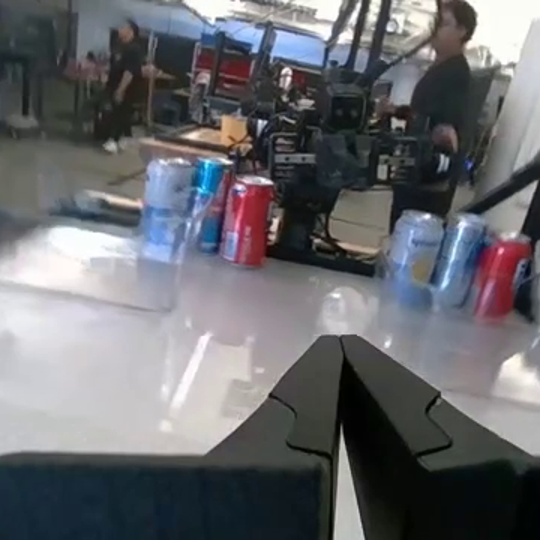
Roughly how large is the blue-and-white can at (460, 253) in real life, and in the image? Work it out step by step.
True span ≈ 12.9 cm
Edge pixels: (446, 306), (472, 215)
Span in pixels = √((472 - 446)² + (306 - 215)²) = 95 px
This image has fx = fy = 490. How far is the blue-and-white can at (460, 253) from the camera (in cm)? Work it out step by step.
Depth = focal length × true span / span in pixels = 490 × 12.9 / 95 = 66.5 cm
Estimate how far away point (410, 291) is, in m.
0.68
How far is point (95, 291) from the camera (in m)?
0.53
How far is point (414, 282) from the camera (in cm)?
67.2
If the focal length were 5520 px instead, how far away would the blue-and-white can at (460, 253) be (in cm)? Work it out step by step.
Depth = focal length × true span / span in pixels = 5520 × 12.9 / 95 = 749.6 cm
